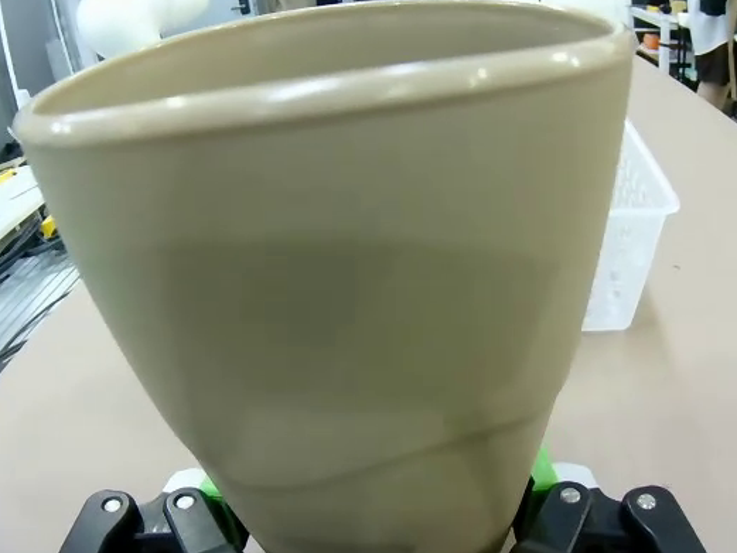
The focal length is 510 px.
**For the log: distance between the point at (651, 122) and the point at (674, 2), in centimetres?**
About 252.2cm

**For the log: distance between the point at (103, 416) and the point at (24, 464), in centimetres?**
About 5.3cm

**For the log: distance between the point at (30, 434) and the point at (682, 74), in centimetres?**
About 280.2cm

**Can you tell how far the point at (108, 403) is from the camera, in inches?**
About 9.5in

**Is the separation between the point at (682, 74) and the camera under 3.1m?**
Yes

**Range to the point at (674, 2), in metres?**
About 2.132m

